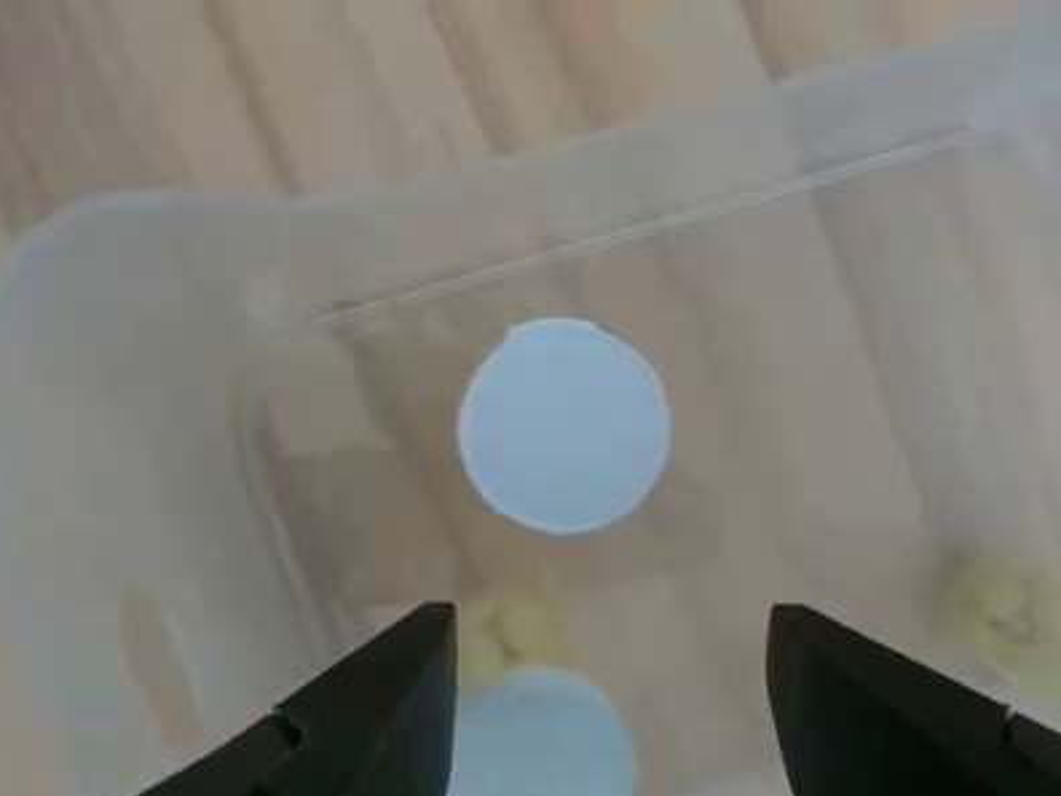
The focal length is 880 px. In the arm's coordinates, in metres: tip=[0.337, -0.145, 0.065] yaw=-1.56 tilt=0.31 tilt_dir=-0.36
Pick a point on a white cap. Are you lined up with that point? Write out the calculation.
White cap: pixel (566, 411)
Spot straight below the gripper: (558, 557)
Gap right in the picture ≈ -0.008 m
Gap up in the picture ≈ 0.028 m
Picture right, in the arm's axes = (cos(yaw), sin(yaw)) = (cos(-1.56), sin(-1.56)) = (0.011, -1.000)
Picture up, in the arm's axes = (-sin(yaw), cos(yaw)) = (1.000, 0.011)
Move = gap right · picture right + gap up · picture up = -0.008 · (0.011, -1.000) + 0.028 · (1.000, 0.011) = (0.028, 0.008) m
New position = tip + move = (0.337, -0.145) + (0.028, 0.008) = (0.365, -0.137) m
Length of the move = √(0.028² + 0.008²) = 0.029 m
Lined up (within 0.02 m)? 0.029 ≥ 0.02, so no
